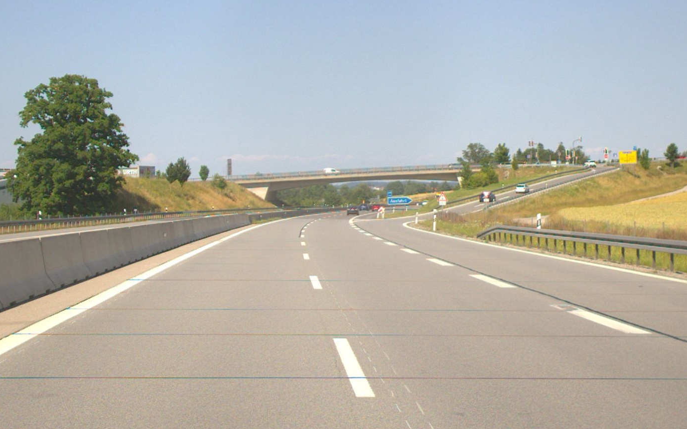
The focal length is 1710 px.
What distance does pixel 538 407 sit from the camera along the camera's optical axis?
13041 millimetres

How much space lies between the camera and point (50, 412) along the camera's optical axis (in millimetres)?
12428

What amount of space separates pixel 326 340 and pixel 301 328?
1.81m

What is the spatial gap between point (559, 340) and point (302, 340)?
293cm

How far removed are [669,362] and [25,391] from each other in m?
6.48

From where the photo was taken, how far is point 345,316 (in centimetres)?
2316

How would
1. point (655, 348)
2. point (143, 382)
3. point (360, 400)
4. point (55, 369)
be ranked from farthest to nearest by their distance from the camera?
point (655, 348) → point (55, 369) → point (143, 382) → point (360, 400)

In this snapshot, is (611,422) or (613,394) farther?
(613,394)

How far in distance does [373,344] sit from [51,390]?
17.9 ft

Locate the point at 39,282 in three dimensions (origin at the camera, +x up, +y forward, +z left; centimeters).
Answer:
(-115, 2865, 511)

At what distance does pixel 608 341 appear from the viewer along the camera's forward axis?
19.3 meters

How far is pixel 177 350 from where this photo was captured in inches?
697

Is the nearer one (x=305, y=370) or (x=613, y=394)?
(x=613, y=394)

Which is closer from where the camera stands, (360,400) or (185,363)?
(360,400)

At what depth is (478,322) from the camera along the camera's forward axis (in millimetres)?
22169

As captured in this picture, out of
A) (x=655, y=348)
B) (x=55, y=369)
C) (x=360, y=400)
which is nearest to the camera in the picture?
(x=360, y=400)

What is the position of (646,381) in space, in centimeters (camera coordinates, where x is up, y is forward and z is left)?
(-145, 1492, -265)

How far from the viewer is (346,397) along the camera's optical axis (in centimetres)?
1348

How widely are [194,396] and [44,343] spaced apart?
17.2ft

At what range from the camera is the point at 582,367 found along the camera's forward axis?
53.2ft

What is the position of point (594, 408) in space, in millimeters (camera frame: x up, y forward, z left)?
(-1462, 12970, -1900)

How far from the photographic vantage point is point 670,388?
47.3ft

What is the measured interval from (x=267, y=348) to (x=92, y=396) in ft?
15.1
